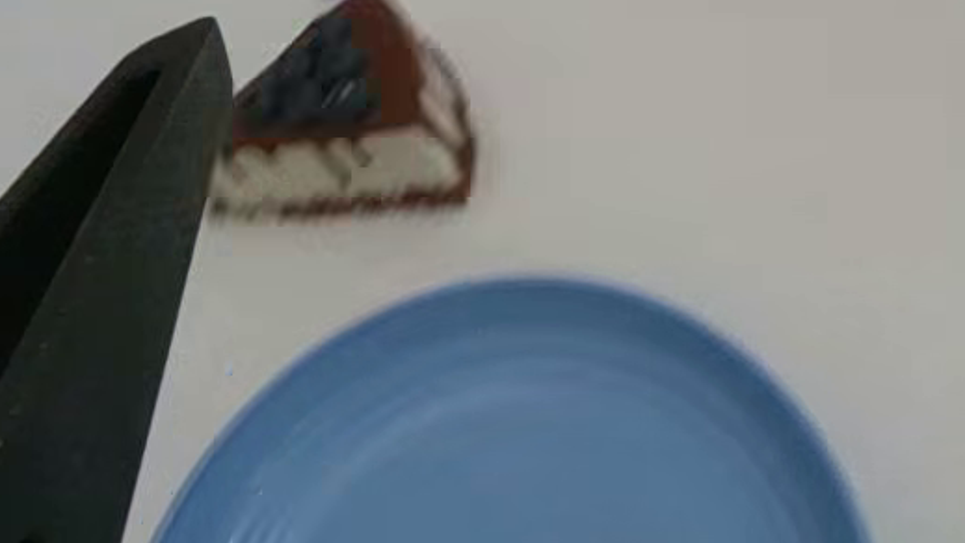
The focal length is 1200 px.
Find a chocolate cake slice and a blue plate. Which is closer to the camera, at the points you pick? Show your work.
Chocolate cake slice: pixel (354, 136), depth ≈ 37.1 cm
Blue plate: pixel (510, 542), depth ≈ 32.3 cm
Depths: 32.3 < 37.1
Closer to the camera: blue plate
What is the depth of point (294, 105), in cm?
37.7
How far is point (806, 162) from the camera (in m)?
0.373
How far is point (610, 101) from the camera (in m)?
0.407
